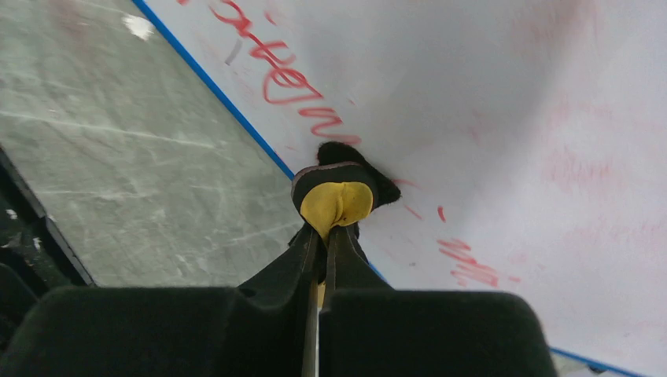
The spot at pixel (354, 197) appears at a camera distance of one hundred twenty-seven millimetres.
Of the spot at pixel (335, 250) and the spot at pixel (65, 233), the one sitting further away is the spot at pixel (65, 233).
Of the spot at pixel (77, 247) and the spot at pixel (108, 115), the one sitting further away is the spot at pixel (77, 247).
